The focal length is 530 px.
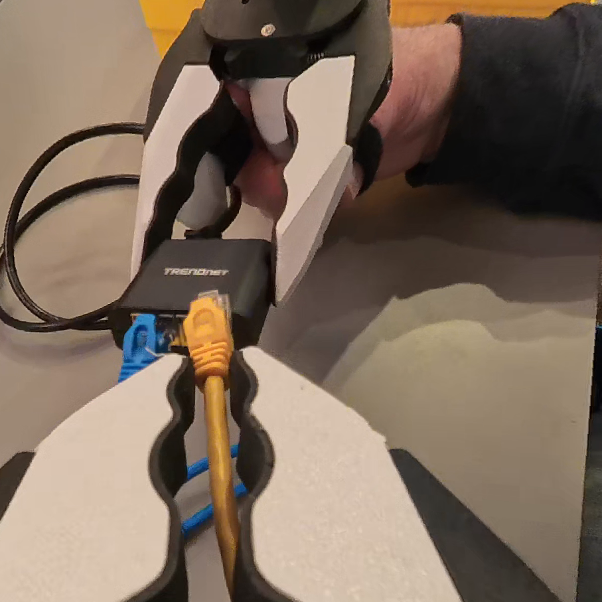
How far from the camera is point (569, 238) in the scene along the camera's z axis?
0.354m

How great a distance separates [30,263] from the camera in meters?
0.360

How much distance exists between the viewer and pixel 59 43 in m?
0.532

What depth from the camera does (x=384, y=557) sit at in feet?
0.234

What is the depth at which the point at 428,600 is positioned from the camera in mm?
66

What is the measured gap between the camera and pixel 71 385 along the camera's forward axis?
298 millimetres

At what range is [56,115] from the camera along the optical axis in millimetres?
463
